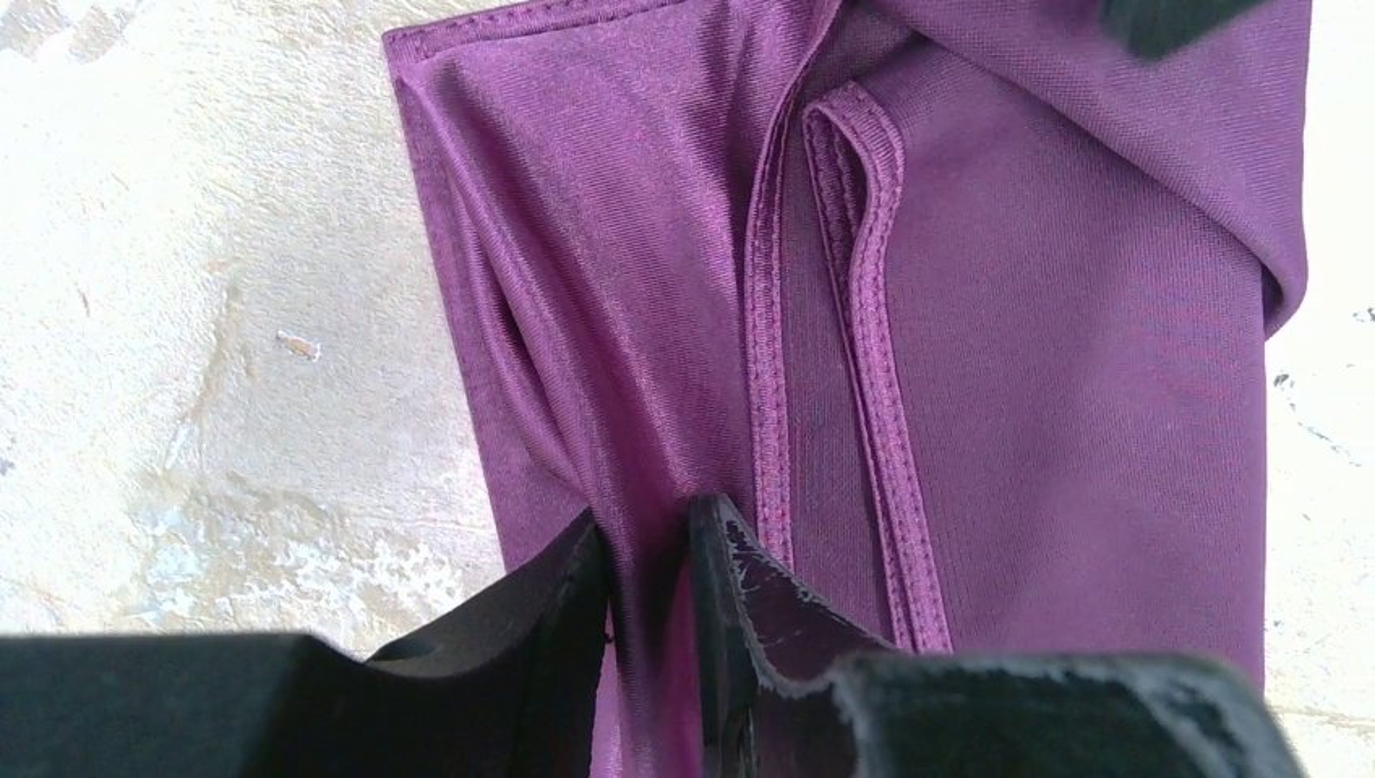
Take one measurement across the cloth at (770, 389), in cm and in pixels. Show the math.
Physical size: about 16.1 cm
Endpoints: (466, 389), (1263, 389)
Size in pixels = 1263 - 466 = 797 px
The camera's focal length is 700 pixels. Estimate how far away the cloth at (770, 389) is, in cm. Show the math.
Depth = focal length * physical size / size in pixels = 700 * 16.1 / 797 = 14.1 cm
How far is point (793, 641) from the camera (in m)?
0.079
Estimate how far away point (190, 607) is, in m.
0.158
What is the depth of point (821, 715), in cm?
4.2
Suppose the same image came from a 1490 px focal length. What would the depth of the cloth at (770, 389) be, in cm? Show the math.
Depth = focal length * physical size / size in pixels = 1490 * 16.1 / 797 = 30.1 cm
